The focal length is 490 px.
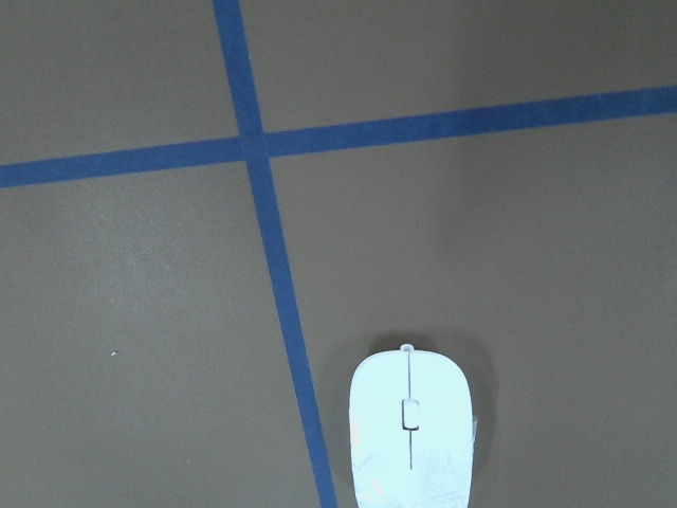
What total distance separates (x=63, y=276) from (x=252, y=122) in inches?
4.92

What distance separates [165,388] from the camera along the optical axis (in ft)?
0.870

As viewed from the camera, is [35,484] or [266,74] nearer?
[266,74]

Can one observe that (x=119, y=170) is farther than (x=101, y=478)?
No

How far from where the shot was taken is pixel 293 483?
28.8 cm

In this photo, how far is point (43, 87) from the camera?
0.661ft

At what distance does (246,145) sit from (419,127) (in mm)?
71

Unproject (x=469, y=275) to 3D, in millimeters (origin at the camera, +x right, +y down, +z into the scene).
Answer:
(60, 9, 225)

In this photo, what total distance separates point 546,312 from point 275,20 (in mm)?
173

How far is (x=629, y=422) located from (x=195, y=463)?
23.9cm

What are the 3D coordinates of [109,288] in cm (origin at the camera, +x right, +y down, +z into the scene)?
(-11.3, 1.6, 24.1)

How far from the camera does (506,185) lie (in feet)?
0.673

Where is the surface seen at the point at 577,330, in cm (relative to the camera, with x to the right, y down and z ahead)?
(11.3, 3.5, 23.3)

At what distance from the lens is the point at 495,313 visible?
23.3cm

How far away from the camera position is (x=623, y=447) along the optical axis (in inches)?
10.21

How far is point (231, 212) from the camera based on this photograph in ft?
0.718

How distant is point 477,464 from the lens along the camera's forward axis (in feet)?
0.895

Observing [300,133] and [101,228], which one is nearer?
[300,133]

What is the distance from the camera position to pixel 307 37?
18.6 cm

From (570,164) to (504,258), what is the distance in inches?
1.89

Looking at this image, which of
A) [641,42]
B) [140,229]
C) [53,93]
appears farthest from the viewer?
[140,229]

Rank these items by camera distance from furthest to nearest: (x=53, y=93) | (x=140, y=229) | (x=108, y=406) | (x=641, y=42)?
(x=108, y=406)
(x=140, y=229)
(x=53, y=93)
(x=641, y=42)

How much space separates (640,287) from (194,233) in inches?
8.01
